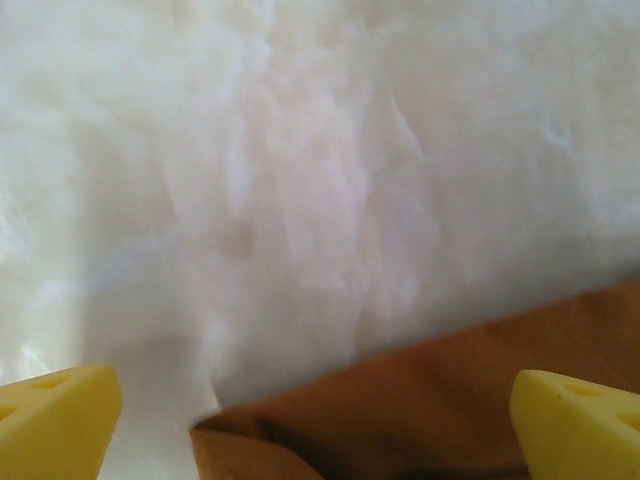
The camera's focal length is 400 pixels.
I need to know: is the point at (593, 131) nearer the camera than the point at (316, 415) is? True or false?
false
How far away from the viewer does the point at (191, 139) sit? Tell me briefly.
The z-distance from the camera to the point at (191, 139) is 11.5 centimeters.
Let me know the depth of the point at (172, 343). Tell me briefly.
The point at (172, 343) has a depth from the camera of 11.5 centimeters.
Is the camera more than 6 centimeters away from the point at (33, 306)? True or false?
true
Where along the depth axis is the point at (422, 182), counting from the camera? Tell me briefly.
The point at (422, 182) lies at roughly 13.5 centimeters from the camera.
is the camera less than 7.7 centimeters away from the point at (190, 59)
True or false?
false
